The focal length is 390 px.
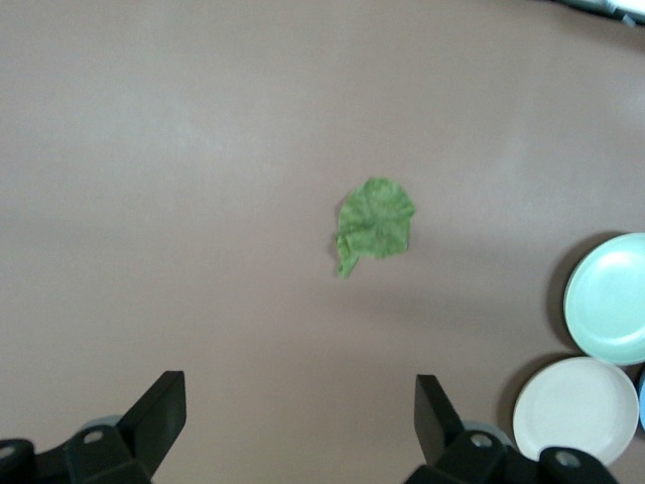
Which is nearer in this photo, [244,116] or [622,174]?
[244,116]

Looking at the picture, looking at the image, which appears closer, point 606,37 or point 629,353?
point 606,37

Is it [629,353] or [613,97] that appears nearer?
[613,97]

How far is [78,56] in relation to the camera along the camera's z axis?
511 mm

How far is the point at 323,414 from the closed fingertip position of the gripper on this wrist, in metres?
0.481

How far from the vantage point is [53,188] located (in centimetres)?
53.4

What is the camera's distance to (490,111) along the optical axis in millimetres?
548

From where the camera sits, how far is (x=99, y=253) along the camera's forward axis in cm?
55.0

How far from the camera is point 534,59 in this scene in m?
0.541

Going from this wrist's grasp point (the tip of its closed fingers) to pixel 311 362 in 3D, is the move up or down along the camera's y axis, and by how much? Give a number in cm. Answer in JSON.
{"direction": "down", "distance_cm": 11.3}

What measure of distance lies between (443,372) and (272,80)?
0.497 metres

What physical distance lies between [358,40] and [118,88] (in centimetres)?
32.8

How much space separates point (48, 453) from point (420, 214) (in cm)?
51.4

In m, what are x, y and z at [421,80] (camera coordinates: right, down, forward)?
(0.133, -0.229, 0.537)

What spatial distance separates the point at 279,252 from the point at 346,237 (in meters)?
0.098

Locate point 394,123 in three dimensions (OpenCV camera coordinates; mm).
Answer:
(96, -171, 544)

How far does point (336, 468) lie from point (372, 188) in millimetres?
443

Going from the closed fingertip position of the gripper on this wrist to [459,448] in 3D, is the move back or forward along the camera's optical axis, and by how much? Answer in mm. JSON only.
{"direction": "back", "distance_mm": 61}

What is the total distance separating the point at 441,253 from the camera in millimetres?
575

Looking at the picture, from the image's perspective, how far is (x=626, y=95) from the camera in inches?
21.82

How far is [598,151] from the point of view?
564 mm

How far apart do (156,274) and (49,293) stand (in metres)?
0.155

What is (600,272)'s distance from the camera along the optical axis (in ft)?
1.909

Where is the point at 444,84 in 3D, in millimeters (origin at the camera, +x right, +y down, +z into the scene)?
(165, -225, 539)

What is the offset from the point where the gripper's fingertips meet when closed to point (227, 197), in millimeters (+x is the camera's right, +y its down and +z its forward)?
(-128, -131, 383)
